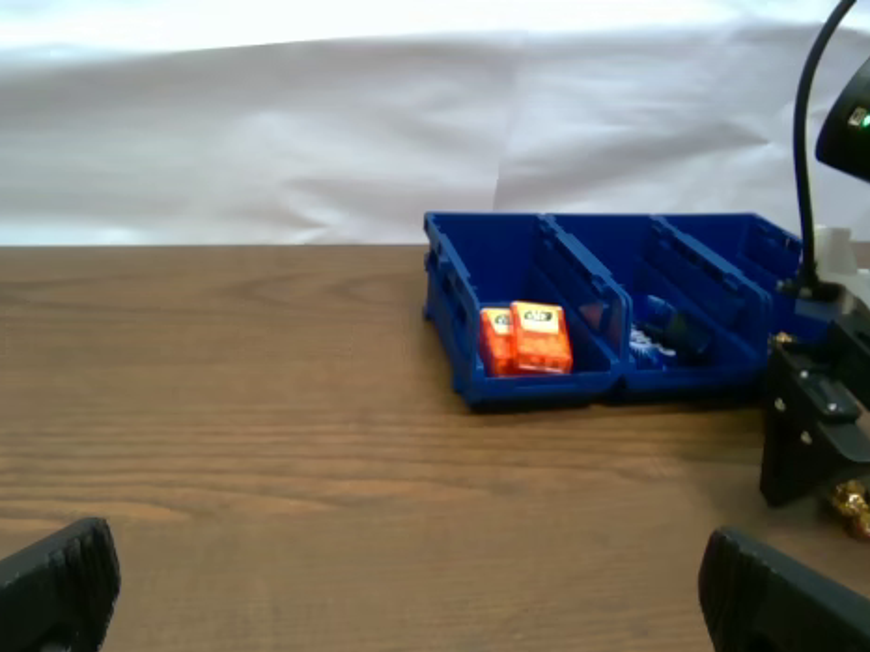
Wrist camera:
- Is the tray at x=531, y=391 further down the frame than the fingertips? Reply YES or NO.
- NO
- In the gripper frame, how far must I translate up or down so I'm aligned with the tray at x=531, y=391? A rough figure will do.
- down by 0.13 meters
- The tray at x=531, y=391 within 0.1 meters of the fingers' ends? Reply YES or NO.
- NO
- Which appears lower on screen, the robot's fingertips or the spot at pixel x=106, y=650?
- the spot at pixel x=106, y=650
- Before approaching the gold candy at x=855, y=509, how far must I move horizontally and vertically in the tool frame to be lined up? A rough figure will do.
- right by 0.24 meters, then down by 0.15 meters
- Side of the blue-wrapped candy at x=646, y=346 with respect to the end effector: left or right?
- right
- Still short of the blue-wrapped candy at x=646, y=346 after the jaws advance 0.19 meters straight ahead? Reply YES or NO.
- YES
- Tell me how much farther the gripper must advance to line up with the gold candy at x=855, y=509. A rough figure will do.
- ~0.19 meters
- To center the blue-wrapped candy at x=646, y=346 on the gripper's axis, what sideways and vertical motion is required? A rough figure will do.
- right by 0.16 meters, then down by 0.13 meters
